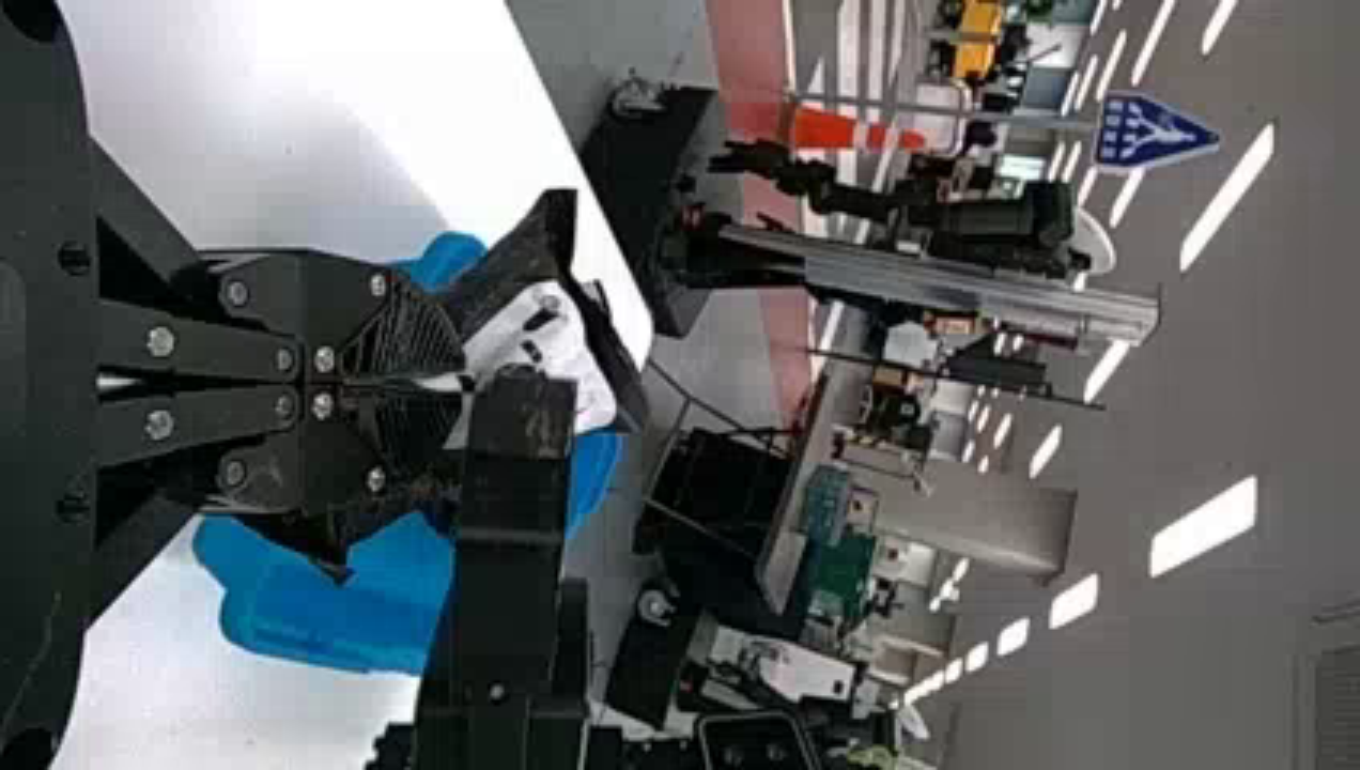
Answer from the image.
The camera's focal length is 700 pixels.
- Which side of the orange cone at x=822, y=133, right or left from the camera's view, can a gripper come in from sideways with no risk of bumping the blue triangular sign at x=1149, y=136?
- left
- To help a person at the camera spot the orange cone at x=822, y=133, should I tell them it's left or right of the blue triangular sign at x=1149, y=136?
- left
